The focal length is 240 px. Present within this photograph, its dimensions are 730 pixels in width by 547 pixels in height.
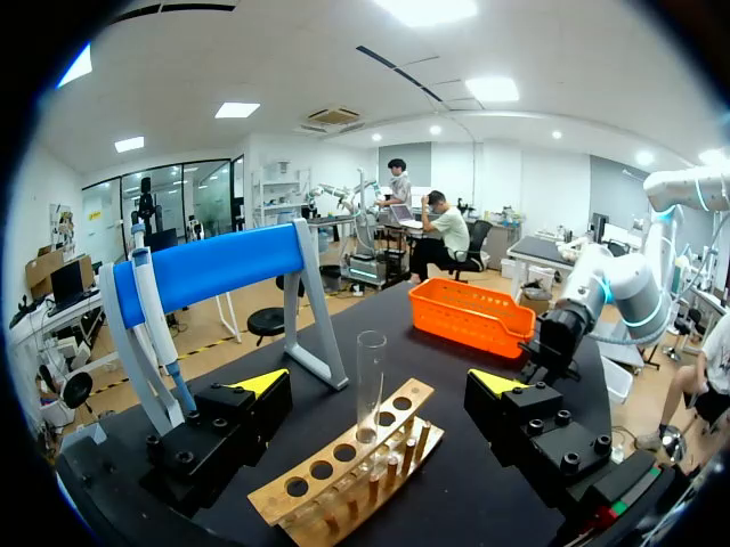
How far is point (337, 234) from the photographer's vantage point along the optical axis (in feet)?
18.72

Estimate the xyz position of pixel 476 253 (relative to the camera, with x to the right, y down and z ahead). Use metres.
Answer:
(1.038, -0.323, 2.359)

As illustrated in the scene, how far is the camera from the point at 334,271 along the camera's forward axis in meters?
2.74

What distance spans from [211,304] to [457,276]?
2.85 m

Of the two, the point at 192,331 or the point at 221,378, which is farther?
the point at 192,331

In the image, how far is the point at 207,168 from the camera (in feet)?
13.46

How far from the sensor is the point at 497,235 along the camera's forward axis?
3.42 m

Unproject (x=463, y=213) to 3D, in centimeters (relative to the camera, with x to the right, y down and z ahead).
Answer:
(169.8, -138.1, 436.1)

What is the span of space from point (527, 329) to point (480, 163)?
17.424 feet

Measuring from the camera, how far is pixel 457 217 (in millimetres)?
2320

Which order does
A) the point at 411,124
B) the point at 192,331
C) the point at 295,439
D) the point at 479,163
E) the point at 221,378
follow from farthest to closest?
the point at 479,163 → the point at 411,124 → the point at 192,331 → the point at 221,378 → the point at 295,439

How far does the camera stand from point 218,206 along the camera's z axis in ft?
15.27

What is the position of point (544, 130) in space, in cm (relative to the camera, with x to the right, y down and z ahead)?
(283.6, -260.3, 270.6)

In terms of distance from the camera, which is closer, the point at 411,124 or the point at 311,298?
the point at 311,298

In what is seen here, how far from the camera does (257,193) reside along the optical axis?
4.11 meters

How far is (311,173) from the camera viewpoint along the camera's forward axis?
4.81m

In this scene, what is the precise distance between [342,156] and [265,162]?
210.4 cm

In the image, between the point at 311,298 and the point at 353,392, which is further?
the point at 353,392

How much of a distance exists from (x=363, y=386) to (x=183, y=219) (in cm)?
588.7

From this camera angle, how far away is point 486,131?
3584 millimetres

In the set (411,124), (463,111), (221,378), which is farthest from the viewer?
(411,124)

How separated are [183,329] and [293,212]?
11.201 ft

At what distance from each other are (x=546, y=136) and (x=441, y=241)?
10.702ft
